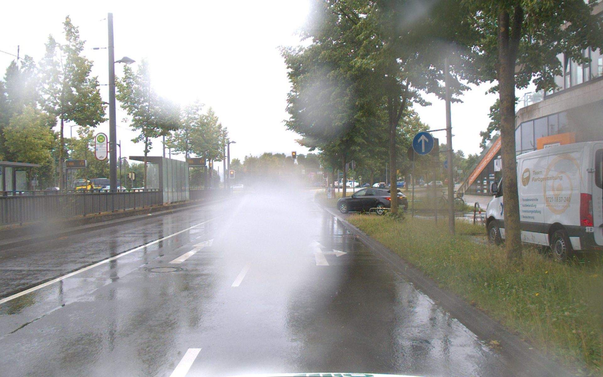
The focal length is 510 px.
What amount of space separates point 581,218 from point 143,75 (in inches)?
948

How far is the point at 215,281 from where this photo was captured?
8622 mm

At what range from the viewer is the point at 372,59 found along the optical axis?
34.6 feet

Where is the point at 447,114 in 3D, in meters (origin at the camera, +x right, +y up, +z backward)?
(3.66, 1.75, -13.18)

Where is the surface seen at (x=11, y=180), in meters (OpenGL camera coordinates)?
(-21.01, 0.34, -36.13)

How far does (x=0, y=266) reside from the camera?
42.2 ft

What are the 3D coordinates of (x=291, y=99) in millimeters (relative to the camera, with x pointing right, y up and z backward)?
(-1080, 5828, -36186)

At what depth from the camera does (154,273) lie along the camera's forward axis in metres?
9.20

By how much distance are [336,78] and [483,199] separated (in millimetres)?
5498

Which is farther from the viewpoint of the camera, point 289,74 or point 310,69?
point 289,74

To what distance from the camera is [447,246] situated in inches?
428

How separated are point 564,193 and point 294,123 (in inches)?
1103

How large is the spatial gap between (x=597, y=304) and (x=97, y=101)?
17390mm

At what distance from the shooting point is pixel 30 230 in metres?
14.5

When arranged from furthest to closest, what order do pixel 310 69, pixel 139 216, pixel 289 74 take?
pixel 139 216
pixel 289 74
pixel 310 69

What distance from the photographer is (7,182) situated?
3491cm

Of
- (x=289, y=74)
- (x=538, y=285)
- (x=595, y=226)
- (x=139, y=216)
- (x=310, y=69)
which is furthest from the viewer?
(x=139, y=216)

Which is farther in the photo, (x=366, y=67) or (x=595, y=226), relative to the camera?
(x=366, y=67)

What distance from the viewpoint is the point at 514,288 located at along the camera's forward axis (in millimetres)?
6432

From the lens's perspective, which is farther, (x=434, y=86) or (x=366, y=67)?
(x=434, y=86)

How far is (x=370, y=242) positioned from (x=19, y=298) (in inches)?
361

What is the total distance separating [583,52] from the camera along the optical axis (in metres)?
6.97

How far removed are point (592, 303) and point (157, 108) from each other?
2649cm
